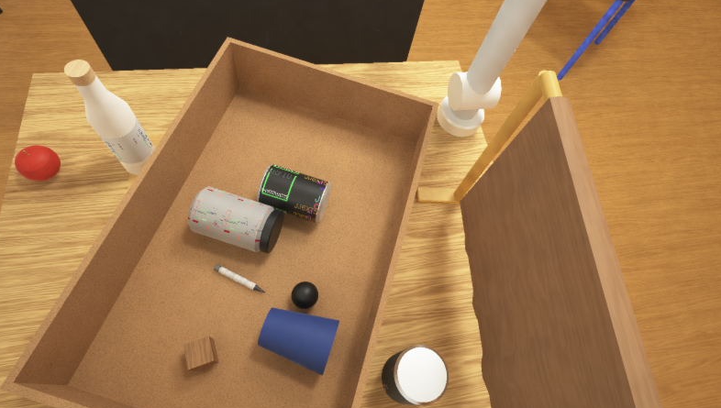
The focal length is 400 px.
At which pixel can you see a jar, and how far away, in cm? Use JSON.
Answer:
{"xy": [235, 220], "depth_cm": 62.5}

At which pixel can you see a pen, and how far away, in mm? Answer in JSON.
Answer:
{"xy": [238, 278], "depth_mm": 652}

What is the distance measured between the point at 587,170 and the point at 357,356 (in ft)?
1.389

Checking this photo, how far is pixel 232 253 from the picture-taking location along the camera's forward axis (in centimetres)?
67.9

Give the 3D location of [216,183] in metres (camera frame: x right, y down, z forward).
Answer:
(-0.259, -0.036, 0.730)

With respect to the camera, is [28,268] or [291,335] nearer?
[291,335]

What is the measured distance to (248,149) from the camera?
767mm

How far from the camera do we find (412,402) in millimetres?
519

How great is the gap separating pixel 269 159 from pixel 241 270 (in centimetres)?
21.5

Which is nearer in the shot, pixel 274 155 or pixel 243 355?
pixel 243 355

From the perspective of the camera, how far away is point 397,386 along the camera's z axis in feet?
1.720

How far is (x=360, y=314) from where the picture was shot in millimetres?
661

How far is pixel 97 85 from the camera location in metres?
0.552

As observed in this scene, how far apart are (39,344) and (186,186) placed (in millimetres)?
314

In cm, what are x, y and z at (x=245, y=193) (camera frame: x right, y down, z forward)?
(-20.7, -1.8, 72.8)

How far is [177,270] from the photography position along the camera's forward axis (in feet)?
2.155

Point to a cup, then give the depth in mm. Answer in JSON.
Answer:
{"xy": [299, 337], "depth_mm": 564}

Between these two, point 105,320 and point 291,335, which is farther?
point 105,320

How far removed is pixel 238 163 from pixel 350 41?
2.208ft

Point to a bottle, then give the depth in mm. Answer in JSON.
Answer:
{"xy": [111, 118], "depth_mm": 591}

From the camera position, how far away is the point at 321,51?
4.118ft
